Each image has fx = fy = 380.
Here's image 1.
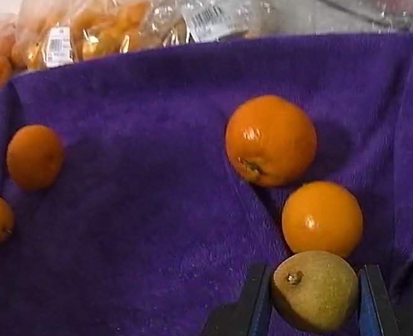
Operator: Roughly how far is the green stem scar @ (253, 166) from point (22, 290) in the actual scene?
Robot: Roughly 0.148 meters.
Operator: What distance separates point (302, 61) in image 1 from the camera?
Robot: Roughly 0.215 meters.
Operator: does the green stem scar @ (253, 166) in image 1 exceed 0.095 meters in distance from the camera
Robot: Yes.
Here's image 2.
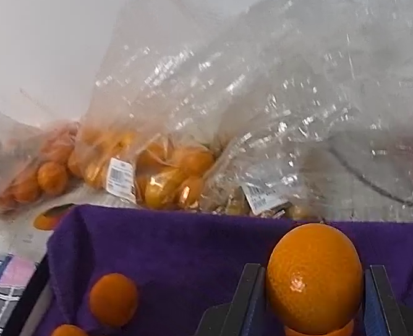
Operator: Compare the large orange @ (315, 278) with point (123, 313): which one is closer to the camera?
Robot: The large orange @ (315, 278).
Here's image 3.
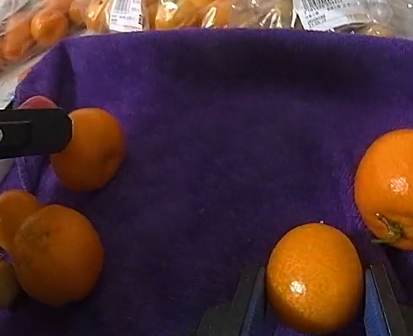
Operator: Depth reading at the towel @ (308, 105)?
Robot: Roughly 0.183 meters.
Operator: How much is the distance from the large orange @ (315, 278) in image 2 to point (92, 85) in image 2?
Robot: Roughly 0.428 meters.
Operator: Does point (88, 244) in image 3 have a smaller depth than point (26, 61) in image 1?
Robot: Yes.
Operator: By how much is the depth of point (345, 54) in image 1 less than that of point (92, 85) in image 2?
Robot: 0.262 meters.
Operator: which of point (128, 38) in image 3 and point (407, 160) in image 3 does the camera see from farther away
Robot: Point (128, 38) in image 3.
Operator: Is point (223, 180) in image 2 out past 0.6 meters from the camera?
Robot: No.
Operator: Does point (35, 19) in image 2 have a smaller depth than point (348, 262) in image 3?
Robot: No.
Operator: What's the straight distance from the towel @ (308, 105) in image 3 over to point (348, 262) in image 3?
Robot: Roughly 0.098 meters.
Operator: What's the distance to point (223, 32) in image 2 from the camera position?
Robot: Roughly 0.327 meters.
